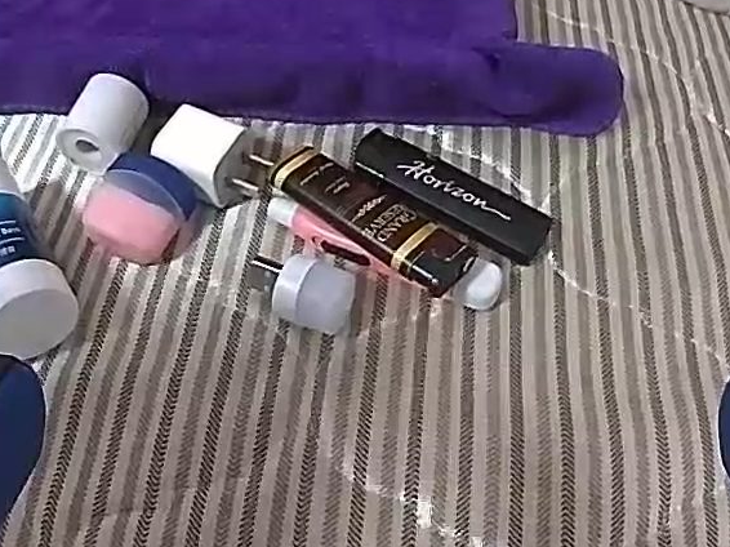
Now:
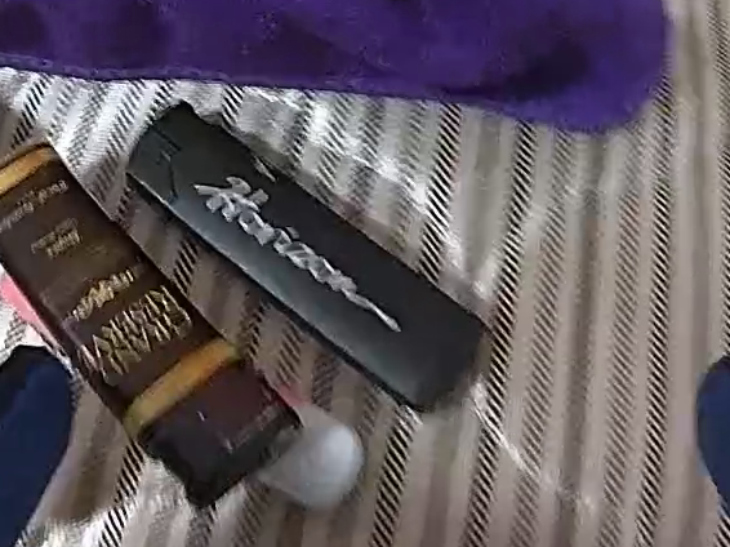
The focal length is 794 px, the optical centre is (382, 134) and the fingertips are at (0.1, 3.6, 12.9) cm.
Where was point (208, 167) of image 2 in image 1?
[402, 157]
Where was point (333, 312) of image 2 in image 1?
[476, 216]
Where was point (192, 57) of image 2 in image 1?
[379, 108]
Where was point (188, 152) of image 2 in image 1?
[389, 151]
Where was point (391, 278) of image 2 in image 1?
[503, 200]
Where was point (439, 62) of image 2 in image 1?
[515, 102]
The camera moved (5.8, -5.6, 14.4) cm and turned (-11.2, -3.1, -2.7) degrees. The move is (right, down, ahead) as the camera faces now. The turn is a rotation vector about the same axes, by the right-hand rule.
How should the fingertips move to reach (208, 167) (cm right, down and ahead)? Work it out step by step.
In image 1: (402, 157)
Lens distortion: small
With the camera's turn undone = (402, 157) rotated by (11.2, 3.1, 2.7) degrees = (448, 2)
Disparity in x = 448 − 208 = 240 px
Pixels from centre = 448 − 382 = 66 px
Depth = (focal length × move right − pixels from centre × move ahead) / disparity = (794 × 5.8 − 66 × 14.4) / 240 = (4605.2 − 950.4) / 240 = 3654.8 / 240 = 15.2 cm
Right of the camera = (x − centre x) × depth / focal length = (208 − 382) × 15.2 / 794 = -3.3 cm
Down from the camera = (y − centre y) × depth / focal length = (167 − 134) × 15.2 / 794 = 0.6 cm
From the fingertips = (right, down, depth) − fingertips = (-3.3, 0.6, 15.2) − (0.1, 3.6, 12.9) = (-3.4, -3.0, 2.3) cm
If I closed now, would that point be between the fingertips? no
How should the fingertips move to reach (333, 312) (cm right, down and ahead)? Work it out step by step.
In image 1: (476, 216)
Lens distortion: small
With the camera's turn undone = (476, 216) rotated by (11.2, 3.1, 2.7) degrees = (519, 66)
Disparity in y = 66 − 312 = -246 px
Pixels from centre = 66 − 134 = -68 px
Depth = (focal length × move down − pixels from centre × move ahead) / disparity = (794 × (-5.6) − (-68) × 14.4) / (-246) = (-4446.4 − (-979.2)) / (-246) = -3467.2 / (-246) = 14.1 cm
Right of the camera = (x − centre x) × depth / focal length = (333 − 382) × 14.1 / 794 = -0.9 cm
Down from the camera = (y − centre y) × depth / focal length = (312 − 134) × 14.1 / 794 = 3.2 cm
From the fingertips = (right, down, depth) − fingertips = (-0.9, 3.2, 14.1) − (0.1, 3.6, 12.9) = (-1.0, -0.4, 1.2) cm
If I closed now, would that point be between the fingertips? maybe
